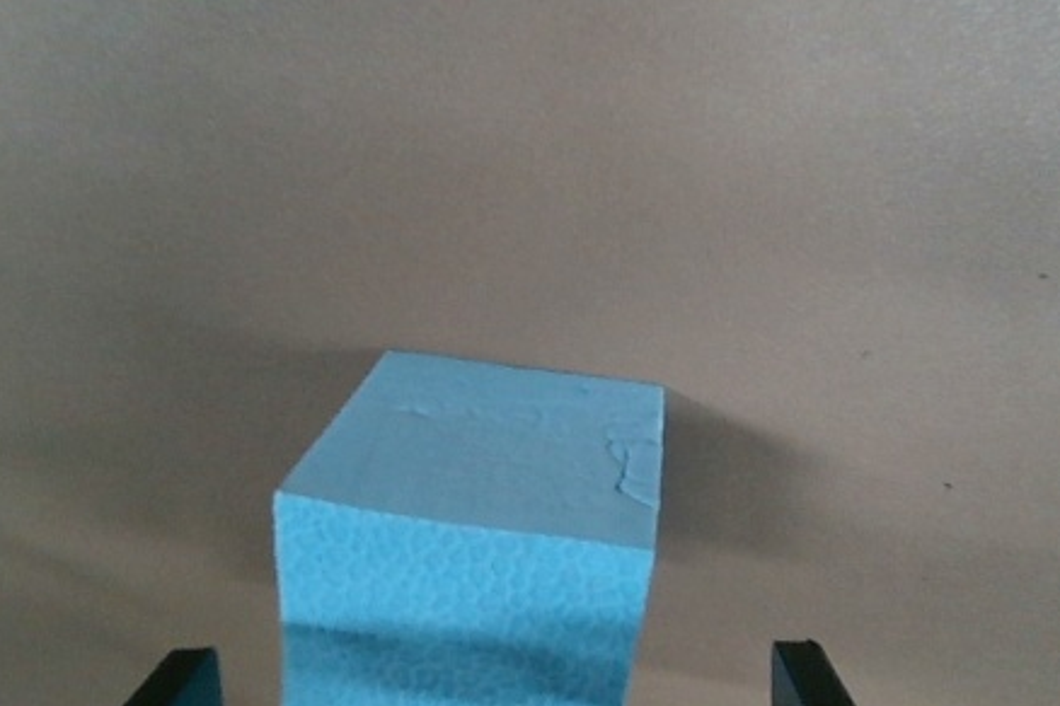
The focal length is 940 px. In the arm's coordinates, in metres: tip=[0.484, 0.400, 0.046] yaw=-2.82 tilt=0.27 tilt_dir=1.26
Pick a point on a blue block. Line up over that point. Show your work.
Blue block: pixel (468, 625)
Going straight down, the gripper lands at: (498, 665)
Offset right in the image ≈ -0.001 m
Offset up in the image ≈ 0.018 m
Image right, in the arm's axes = (cos(yaw), sin(yaw)) = (cos(-2.82), sin(-2.82)) = (-0.949, -0.316)
Image up, in the arm's axes = (-sin(yaw), cos(yaw)) = (0.316, -0.949)
Move = offset right · image right + offset up · image up = -0.001 · (-0.949, -0.316) + 0.018 · (0.316, -0.949) = (0.007, -0.017) m
Target = tip + move = (0.484, 0.400) + (0.007, -0.017) = (0.491, 0.383) m
Distance to move = √(0.007² + (-0.017)²) = 0.018 m
Lined up to begin with (within 0.02 m)? 0.018 < 0.02, so yes
